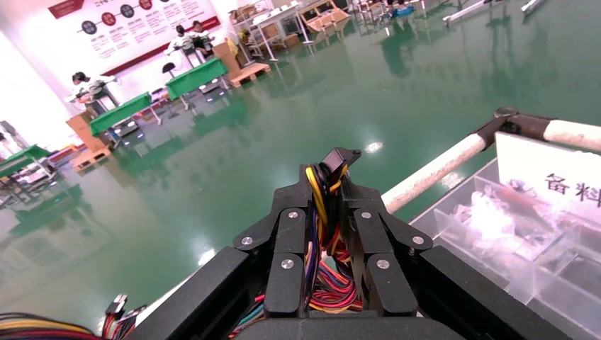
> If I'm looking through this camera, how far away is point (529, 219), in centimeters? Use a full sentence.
In camera coordinates, point (529, 219) has a depth of 33.7 cm.
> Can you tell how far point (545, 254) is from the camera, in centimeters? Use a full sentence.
In this image, the depth of point (545, 254) is roughly 29.7 cm.
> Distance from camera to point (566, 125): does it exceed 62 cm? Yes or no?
no
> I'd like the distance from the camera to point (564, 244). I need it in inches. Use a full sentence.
In this image, the depth of point (564, 244) is roughly 12.2 in.
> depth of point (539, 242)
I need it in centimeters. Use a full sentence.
In camera coordinates, point (539, 242) has a depth of 31.1 cm.
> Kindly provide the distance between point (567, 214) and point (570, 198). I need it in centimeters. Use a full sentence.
Taking depth into account, point (567, 214) and point (570, 198) are 2.2 cm apart.
